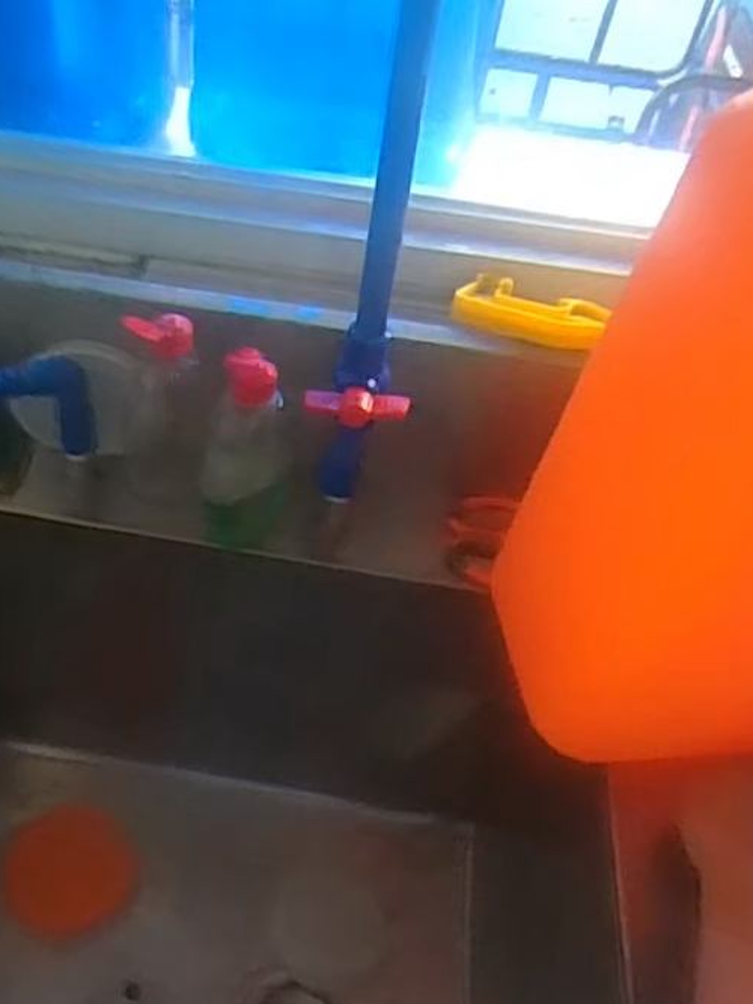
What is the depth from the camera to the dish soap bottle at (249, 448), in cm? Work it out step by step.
Edges: (256, 348), (235, 550)
Real span across the view ~ 14.4 cm
Apparent span = sqrt((256 - 235)**2 + (550 - 348)**2) = 203 px
Focal length ~ 900 px
Depth = focal length * real span / apparent span = 900 * 14.4 / 203 = 63.8 cm
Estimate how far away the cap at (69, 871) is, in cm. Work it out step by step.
Edges: (0, 871), (138, 871)
Real span across the view ~ 13.3 cm
Apparent span = 138 - 0 = 138 px
Depth = focal length * real span / apparent span = 900 * 13.3 / 138 = 86.7 cm
